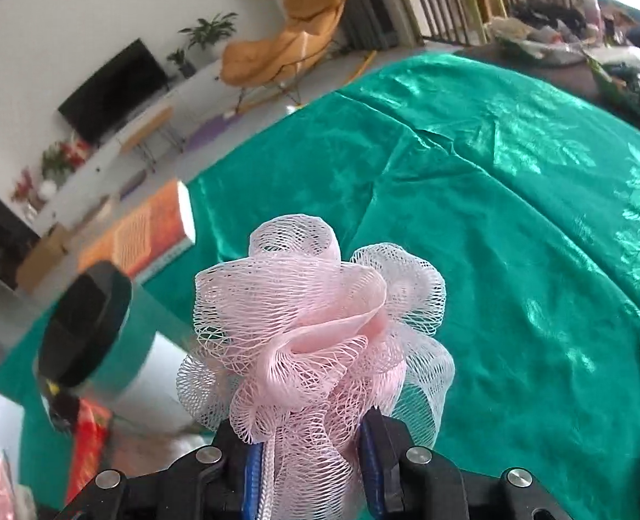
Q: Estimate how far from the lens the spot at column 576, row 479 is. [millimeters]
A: Depth: 96 mm.
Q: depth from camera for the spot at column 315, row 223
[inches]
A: That's 5.0 in.
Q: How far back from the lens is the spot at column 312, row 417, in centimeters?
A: It's about 9.1 cm away.
